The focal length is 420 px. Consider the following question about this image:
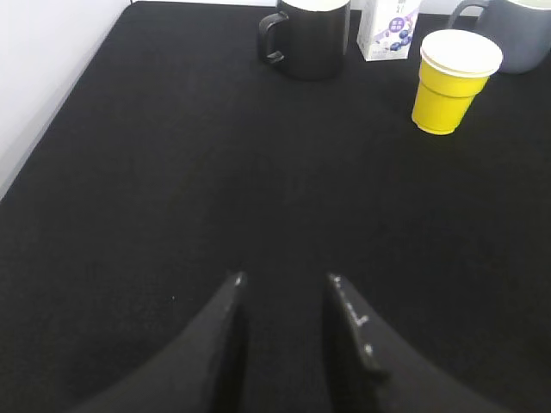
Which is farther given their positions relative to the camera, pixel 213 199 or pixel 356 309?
pixel 213 199

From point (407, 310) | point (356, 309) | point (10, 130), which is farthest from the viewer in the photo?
point (10, 130)

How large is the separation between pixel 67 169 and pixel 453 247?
33.7 centimetres

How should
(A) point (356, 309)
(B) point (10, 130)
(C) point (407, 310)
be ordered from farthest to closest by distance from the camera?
1. (B) point (10, 130)
2. (C) point (407, 310)
3. (A) point (356, 309)

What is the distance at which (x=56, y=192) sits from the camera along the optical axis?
36.4cm

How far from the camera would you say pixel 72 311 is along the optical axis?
0.967 feet

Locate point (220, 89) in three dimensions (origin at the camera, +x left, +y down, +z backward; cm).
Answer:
(6.1, -11.4, -46.9)

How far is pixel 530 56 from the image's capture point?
49.0 cm

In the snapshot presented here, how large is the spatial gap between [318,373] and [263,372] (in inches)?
1.39

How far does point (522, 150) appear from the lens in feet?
1.381

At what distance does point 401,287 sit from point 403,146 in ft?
0.516

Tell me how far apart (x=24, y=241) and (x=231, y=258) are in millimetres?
161

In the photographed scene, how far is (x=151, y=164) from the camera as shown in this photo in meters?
0.389

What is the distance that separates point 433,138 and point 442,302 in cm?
18.3

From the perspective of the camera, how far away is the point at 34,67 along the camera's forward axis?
1.448ft

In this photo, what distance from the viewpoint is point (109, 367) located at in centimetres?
27.1

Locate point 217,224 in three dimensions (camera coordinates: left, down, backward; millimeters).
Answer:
(48, 27, -347)

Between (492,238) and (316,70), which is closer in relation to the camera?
(492,238)

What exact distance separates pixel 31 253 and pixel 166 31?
0.337 metres

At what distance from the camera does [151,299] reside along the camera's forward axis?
0.303 metres

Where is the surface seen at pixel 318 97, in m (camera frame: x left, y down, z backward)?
(-0.048, -0.104, -0.465)

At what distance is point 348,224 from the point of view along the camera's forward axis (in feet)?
1.158

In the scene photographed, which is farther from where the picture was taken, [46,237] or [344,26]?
[344,26]
